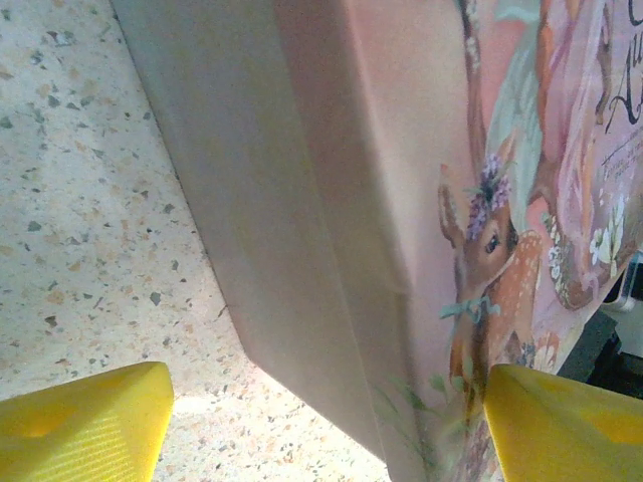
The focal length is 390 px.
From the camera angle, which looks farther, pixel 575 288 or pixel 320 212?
pixel 575 288

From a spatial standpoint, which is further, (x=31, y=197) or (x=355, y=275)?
(x=31, y=197)

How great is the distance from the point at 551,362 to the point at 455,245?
0.085 m

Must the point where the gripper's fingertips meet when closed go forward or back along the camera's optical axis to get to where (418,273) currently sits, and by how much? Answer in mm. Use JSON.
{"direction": "back", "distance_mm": 29}

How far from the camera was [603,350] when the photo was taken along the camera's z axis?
8.20 inches

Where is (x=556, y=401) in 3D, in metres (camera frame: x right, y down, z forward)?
(0.043, 0.029, 0.070)

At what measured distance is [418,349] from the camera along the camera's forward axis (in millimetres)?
68

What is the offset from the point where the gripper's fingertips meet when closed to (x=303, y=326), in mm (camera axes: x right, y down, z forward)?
(-6, -13, 3)

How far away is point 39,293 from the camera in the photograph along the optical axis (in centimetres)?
10.4

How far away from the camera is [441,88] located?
2.39 inches

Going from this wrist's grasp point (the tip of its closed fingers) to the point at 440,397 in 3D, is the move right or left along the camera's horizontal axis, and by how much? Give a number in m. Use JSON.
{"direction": "right", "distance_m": 0.022}

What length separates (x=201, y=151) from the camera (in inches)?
3.82

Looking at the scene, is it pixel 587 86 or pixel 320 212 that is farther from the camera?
pixel 587 86

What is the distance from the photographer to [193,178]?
110mm

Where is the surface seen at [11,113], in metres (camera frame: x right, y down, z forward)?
(-0.075, -0.031, 0.094)

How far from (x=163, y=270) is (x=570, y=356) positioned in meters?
0.189

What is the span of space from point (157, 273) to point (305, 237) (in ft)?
0.225

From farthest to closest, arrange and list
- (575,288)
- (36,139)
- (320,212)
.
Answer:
(575,288) → (36,139) → (320,212)

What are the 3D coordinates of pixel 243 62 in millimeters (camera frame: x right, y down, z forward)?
(-14, -31, 68)

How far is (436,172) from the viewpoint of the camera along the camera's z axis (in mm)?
63

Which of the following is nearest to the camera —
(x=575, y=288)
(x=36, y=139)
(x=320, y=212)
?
(x=320, y=212)

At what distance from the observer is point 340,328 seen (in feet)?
0.269

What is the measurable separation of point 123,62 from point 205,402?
0.376 ft

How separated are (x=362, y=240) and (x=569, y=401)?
0.049 m

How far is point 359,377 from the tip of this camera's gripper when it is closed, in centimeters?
1.2

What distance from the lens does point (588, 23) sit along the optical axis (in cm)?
9.3

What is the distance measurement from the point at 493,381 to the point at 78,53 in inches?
5.16
